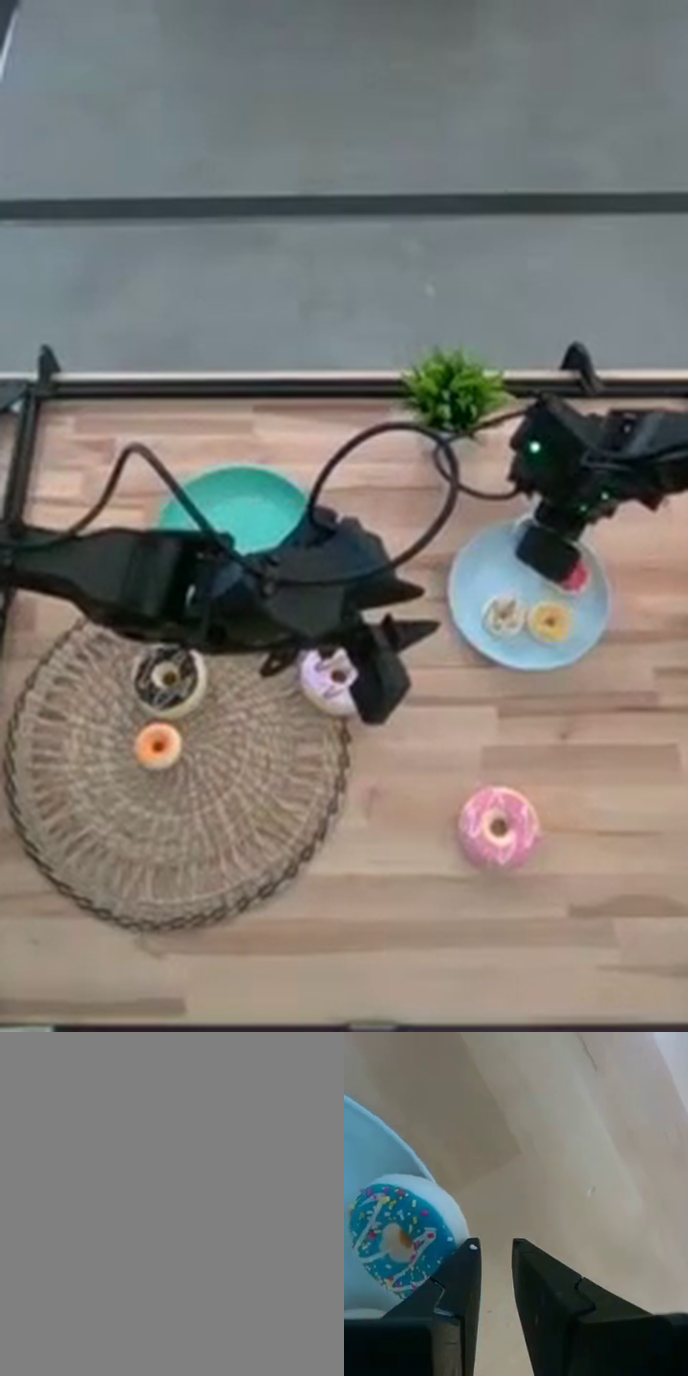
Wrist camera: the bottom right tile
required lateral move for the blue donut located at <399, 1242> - left
